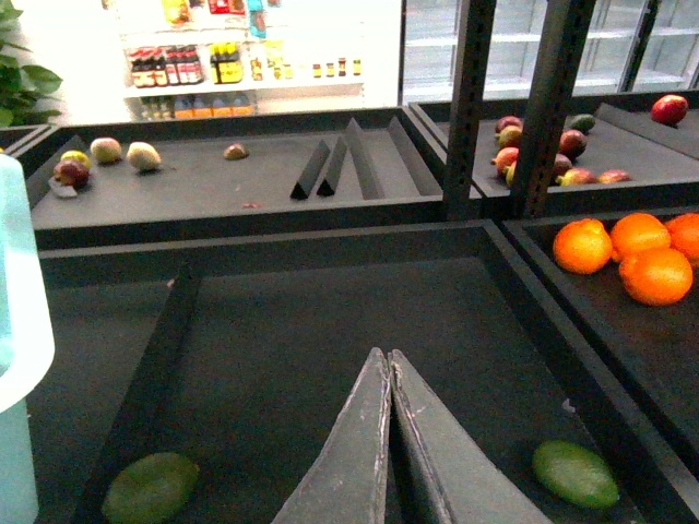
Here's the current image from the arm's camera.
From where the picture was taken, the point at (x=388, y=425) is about 8.6 centimetres away.
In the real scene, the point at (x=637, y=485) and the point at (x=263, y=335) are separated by 51.9 centimetres, point to point.
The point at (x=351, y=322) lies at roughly 72.0 centimetres from the camera.
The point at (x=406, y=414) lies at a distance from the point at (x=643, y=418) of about 52.2 centimetres.
